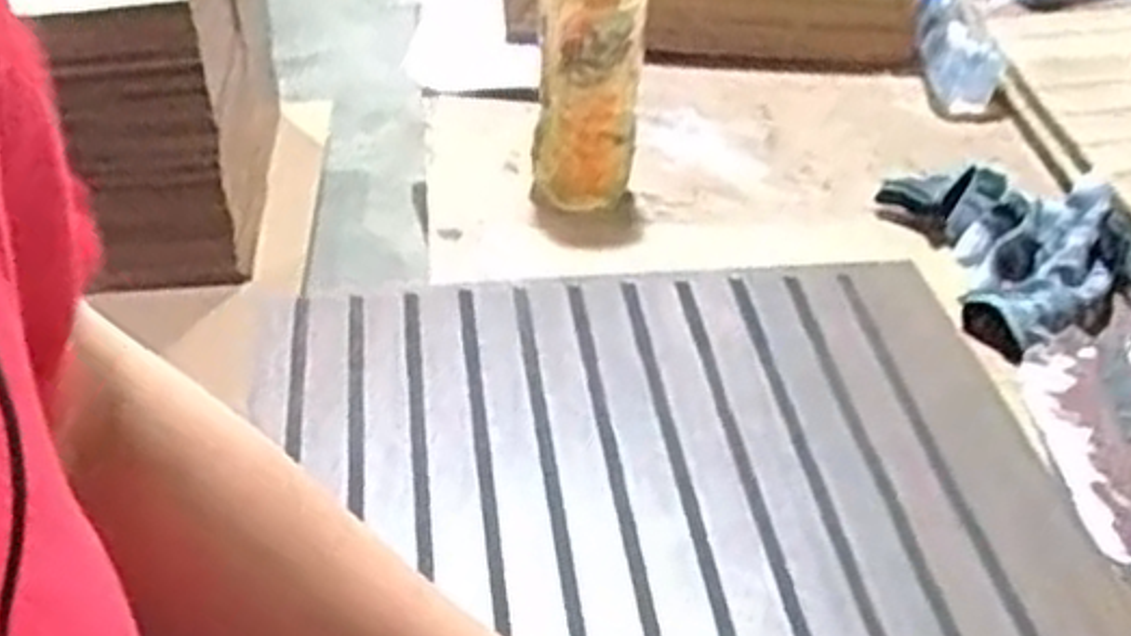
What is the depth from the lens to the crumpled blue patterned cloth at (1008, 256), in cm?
84.5
